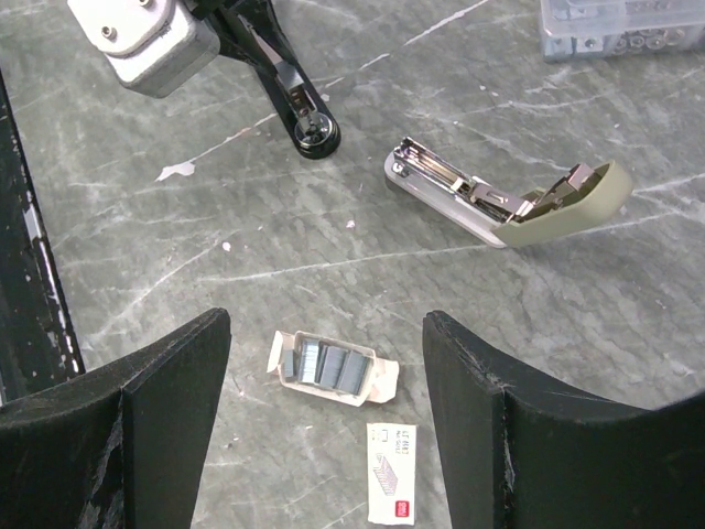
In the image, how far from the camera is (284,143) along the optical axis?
0.38m

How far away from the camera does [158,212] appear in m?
0.38

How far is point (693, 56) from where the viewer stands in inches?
13.51

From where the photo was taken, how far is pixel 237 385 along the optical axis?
32.7cm

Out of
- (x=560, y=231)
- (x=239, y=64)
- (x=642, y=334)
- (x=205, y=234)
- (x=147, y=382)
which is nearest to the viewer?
(x=147, y=382)

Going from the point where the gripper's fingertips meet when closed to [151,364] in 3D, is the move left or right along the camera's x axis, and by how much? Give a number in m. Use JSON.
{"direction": "left", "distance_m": 0.033}

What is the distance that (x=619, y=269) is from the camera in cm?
31.0

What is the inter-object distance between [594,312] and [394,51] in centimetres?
24.8

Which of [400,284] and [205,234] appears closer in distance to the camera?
[400,284]

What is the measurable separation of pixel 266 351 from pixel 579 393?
10.67 inches

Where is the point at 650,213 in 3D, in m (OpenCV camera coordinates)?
(0.196, -0.034, 0.317)

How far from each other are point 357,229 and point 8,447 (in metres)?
0.30

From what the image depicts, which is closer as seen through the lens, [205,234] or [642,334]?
[642,334]

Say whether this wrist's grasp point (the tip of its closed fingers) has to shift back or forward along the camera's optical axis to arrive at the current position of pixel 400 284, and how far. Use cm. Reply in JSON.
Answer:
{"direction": "forward", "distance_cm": 18.0}

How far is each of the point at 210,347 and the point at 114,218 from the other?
11.76 inches

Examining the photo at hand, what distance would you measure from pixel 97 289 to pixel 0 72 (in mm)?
263

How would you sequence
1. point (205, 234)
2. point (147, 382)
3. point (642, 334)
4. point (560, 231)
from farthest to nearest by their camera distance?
point (205, 234)
point (642, 334)
point (560, 231)
point (147, 382)

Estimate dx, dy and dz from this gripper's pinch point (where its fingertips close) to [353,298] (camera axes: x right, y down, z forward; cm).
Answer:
(0.9, 0.5, 18.3)

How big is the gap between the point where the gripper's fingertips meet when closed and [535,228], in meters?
0.16

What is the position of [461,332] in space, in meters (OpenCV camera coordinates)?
(0.027, 0.017, 0.121)

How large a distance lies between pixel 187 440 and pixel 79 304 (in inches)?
12.05

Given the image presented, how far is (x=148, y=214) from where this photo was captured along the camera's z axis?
37.7 centimetres

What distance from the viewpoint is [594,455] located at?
0.05 meters

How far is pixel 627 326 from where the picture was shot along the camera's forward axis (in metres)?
0.30

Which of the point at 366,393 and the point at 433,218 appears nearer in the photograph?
the point at 366,393

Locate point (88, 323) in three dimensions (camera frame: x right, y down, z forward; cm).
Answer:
(-20.1, 4.5, 35.8)

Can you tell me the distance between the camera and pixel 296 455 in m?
0.31
